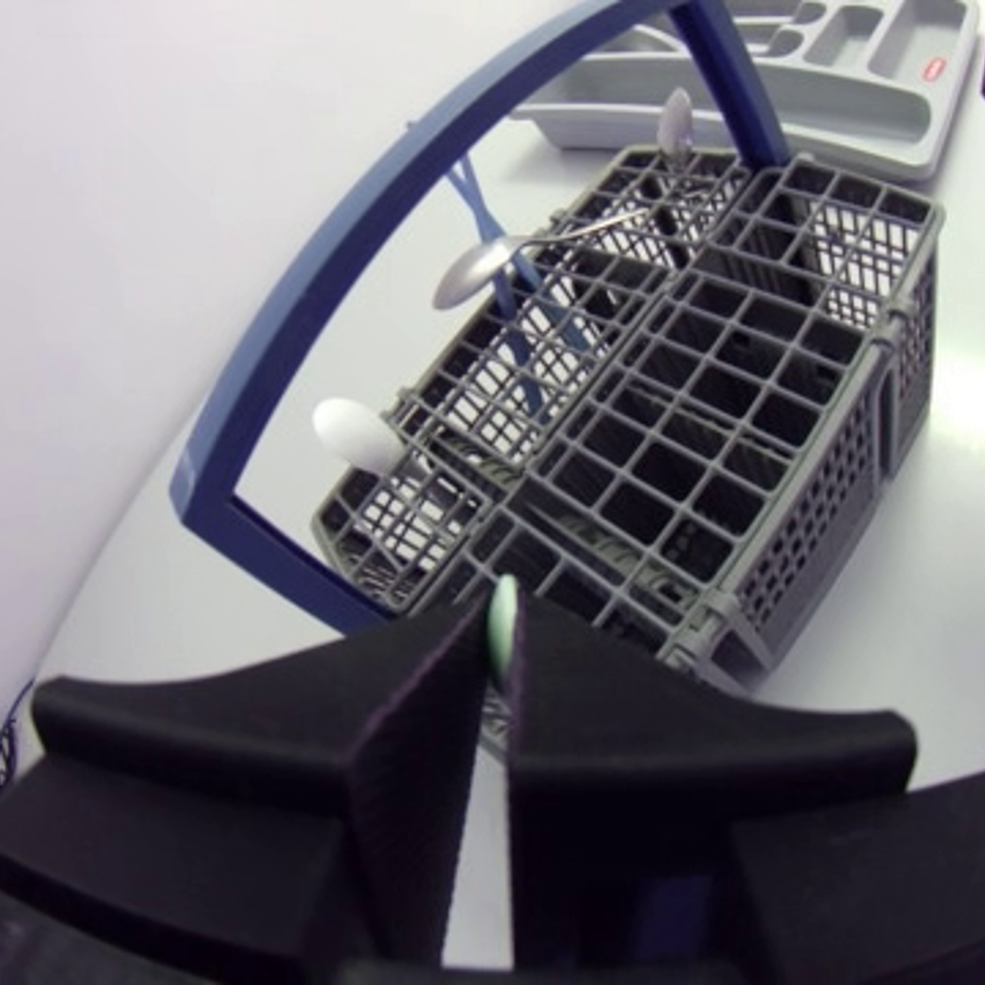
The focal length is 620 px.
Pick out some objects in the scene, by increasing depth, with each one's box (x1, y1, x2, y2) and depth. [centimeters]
1. gray plastic cutlery basket: [312, 148, 941, 692]; 17.6 cm
2. white plastic spoon: [312, 397, 405, 476]; 20.6 cm
3. metal spoon: [432, 208, 648, 309]; 21.6 cm
4. metal spoon: [657, 88, 695, 172]; 22.2 cm
5. gray cutlery tray: [512, 0, 980, 181]; 32.8 cm

